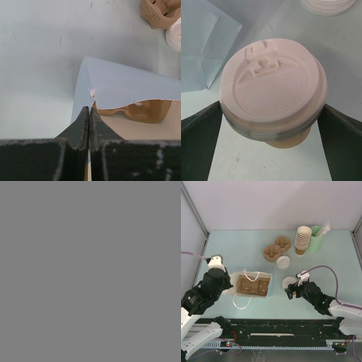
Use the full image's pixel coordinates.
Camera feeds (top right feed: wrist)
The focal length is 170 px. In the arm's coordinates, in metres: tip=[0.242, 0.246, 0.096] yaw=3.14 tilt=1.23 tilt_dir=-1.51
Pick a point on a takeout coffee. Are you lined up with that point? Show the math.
Takeout coffee: at (274, 86)
Where the gripper would land if lowered vertically: (268, 106)
Error right in the image ≈ 0.010 m
Error up in the image ≈ 0.006 m
Image right, in the arm's axes = (cos(yaw), sin(yaw)) = (cos(3.14), sin(3.14)) = (-1.000, 0.002)
Image up, in the arm's axes = (-sin(yaw), cos(yaw)) = (-0.002, -1.000)
Move = error right * image right + error up * image up = 0.010 * (-1.000, 0.002) + 0.006 * (-0.002, -1.000) = (-0.010, -0.006) m
Goal = tip + move = (0.242, 0.246) + (-0.010, -0.006) = (0.232, 0.240) m
Distance to move = sqrt((-0.010)^2 + (-0.006)^2) = 0.012 m
Lined up (within 0.02 m)? 0.012 < 0.02, so yes
